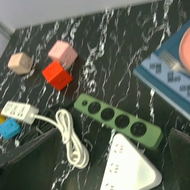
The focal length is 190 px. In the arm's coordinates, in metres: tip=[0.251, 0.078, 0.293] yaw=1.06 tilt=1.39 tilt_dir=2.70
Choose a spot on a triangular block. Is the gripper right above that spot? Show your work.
Triangular block: pixel (129, 173)
Going straight down, the gripper lands at: (167, 180)
Error right in the image ≈ -0.066 m
Error up in the image ≈ 0.011 m
Image right, in the arm's axes = (cos(yaw), sin(yaw)) = (cos(1.06), sin(1.06)) = (0.489, 0.872)
Image up, in the arm's axes = (-sin(yaw), cos(yaw)) = (-0.872, 0.489)
Move = error right · image right + error up · image up = -0.066 · (0.489, 0.872) + 0.011 · (-0.872, 0.489) = (-0.042, -0.052) m
Target = tip + move = (0.251, 0.078) + (-0.042, -0.052) = (0.209, 0.026) m
Distance to move = √((-0.042)² + (-0.052)²) = 0.067 m
Lined up (within 0.02 m)? 0.067 ≥ 0.02, so no
